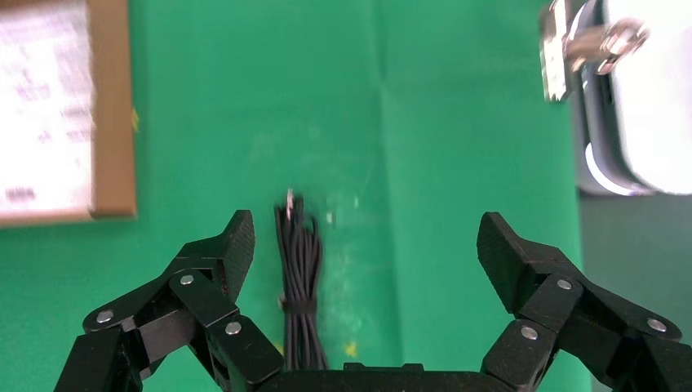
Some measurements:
What's the depth to point (470,324)?
A. 18.7 cm B. 28.7 cm C. 44.1 cm
B
How far is point (50,329) to point (482,193)?
A. 17.9 cm B. 11.6 cm C. 42.3 cm D. 27.5 cm
C
Please compute the straight-line distance between point (538,39) and point (470,324).
A. 23.4 cm B. 51.1 cm
A
For the log: distance between point (359,316) and point (194,233)?
A. 4.2 cm B. 8.3 cm C. 16.4 cm
C
